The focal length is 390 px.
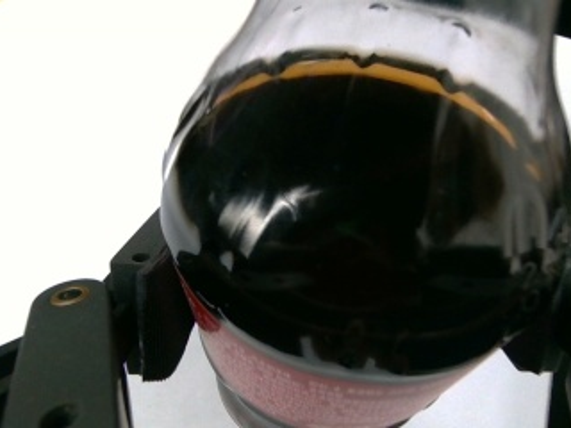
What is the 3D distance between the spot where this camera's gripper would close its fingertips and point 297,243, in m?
0.053

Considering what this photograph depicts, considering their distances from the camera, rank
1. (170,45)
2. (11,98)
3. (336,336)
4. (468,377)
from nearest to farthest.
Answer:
(336,336), (468,377), (11,98), (170,45)

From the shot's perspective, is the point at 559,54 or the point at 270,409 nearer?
the point at 270,409

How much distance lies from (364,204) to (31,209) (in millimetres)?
231

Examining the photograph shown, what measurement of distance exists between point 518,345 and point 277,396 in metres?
0.051

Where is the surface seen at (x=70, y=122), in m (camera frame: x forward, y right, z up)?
(0.270, -0.147, 0.063)

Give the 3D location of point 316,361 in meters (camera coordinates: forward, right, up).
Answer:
(0.060, 0.005, -0.023)

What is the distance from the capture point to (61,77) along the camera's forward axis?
296 millimetres

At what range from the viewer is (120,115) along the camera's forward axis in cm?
27.6

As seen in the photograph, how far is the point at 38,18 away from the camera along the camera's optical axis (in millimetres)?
341

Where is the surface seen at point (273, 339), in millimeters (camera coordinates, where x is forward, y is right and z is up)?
(61, -2, -20)

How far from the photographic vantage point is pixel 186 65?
31.4cm

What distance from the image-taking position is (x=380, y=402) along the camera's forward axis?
0.068 m

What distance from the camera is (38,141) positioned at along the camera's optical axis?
25.8 cm

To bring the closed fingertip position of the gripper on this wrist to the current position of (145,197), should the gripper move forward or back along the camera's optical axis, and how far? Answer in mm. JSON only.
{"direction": "forward", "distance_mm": 125}

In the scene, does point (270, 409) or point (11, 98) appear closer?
point (270, 409)

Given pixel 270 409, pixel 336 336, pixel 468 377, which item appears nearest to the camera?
pixel 336 336

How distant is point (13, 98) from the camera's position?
0.918 feet

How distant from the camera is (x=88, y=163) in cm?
24.9

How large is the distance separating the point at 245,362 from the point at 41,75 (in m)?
0.315

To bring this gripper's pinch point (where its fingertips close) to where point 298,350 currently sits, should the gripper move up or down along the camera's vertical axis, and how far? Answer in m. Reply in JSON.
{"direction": "down", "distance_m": 0.019}

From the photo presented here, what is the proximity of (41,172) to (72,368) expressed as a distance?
0.747ft

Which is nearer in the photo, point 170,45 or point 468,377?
point 468,377

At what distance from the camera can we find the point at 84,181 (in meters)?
0.241

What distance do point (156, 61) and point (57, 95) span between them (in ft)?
0.252

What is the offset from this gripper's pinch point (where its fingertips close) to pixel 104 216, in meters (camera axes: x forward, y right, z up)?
(0.116, -0.119, 0.001)
